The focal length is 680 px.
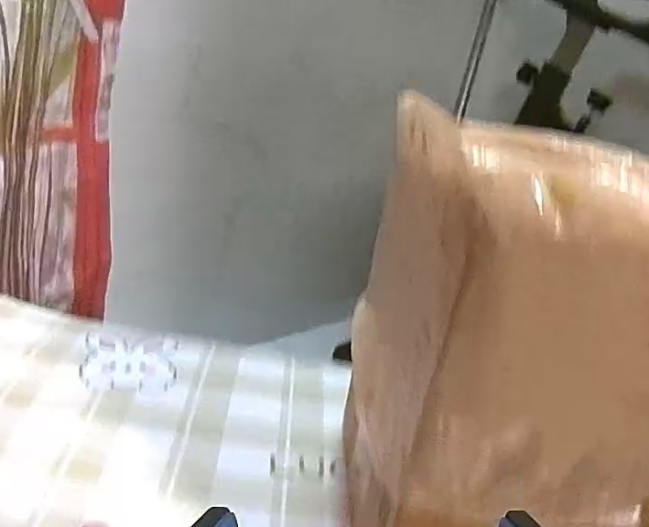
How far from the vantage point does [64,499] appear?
0.335 m

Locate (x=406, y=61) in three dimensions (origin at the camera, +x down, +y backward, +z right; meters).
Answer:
(-0.475, -1.551, 0.185)

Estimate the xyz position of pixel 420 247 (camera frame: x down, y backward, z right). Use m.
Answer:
(-0.006, -0.264, 0.037)

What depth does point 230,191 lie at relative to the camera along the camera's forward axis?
1323 millimetres

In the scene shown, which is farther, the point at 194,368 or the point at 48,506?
the point at 194,368

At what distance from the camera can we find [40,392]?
42.5 centimetres

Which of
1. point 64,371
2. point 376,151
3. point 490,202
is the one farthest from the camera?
point 376,151

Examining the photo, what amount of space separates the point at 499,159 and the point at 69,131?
0.582 meters

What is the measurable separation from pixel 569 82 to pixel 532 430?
124.6cm

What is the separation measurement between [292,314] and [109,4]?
3.177 ft

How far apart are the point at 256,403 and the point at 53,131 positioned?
0.377m

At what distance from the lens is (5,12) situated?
51.0cm

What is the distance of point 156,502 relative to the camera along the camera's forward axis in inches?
13.72

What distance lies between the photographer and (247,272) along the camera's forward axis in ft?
4.690

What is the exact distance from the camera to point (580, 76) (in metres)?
1.536

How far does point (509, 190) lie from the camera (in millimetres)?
204

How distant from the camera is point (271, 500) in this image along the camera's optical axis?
1.204 ft

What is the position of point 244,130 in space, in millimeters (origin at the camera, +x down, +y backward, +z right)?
(-256, -1295, -152)

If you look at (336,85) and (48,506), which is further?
(336,85)

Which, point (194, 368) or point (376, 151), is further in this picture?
point (376, 151)

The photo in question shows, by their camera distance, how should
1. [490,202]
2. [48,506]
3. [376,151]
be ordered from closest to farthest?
[490,202], [48,506], [376,151]

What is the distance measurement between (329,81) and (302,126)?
0.115 metres

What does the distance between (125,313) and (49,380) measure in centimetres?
82.3
